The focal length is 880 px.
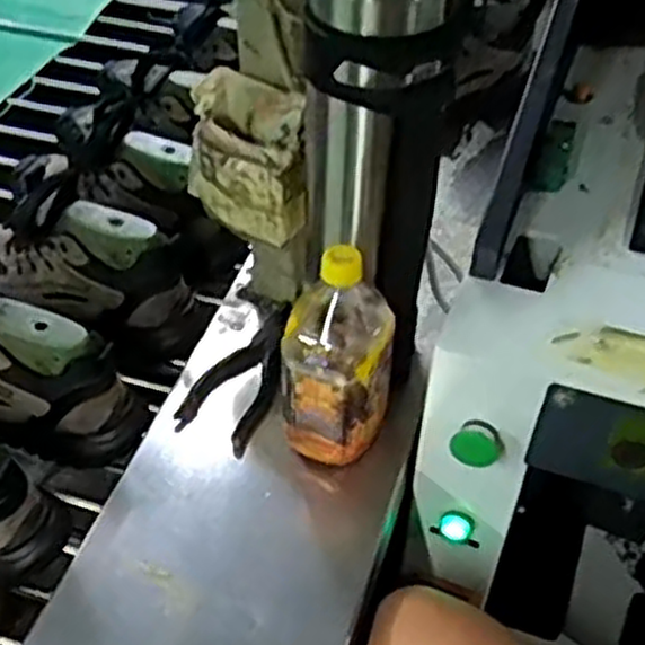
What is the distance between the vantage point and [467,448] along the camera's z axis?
28.46 inches

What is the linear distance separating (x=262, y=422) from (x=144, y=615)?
0.750 feet

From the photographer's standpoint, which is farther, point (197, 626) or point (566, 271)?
point (566, 271)

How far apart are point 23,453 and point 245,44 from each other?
0.435 meters

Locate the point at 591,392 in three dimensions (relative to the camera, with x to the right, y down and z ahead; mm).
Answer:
(203, 56, 671)

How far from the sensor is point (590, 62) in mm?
1065

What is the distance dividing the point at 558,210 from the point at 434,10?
0.837 feet

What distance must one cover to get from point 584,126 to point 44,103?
870 millimetres

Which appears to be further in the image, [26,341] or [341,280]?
[26,341]

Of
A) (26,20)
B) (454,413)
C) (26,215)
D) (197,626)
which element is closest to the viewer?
(197,626)

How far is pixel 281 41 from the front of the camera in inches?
29.97

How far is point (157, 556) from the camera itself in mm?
720

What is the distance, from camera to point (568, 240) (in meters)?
0.819

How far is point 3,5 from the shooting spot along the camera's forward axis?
171.1 cm

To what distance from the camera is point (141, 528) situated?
2.458 ft

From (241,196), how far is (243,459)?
0.239 meters

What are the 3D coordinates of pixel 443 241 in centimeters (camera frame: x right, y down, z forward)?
(14.5, -9.2, 108.1)

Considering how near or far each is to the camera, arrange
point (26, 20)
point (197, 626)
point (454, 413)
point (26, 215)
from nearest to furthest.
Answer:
1. point (197, 626)
2. point (454, 413)
3. point (26, 215)
4. point (26, 20)

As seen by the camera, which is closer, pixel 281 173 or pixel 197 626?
pixel 197 626

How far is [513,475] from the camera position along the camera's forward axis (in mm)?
763

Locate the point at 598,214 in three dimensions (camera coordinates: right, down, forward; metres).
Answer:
(0.255, -0.096, 0.842)

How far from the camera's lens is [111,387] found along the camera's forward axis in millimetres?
804

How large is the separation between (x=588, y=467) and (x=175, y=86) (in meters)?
0.692
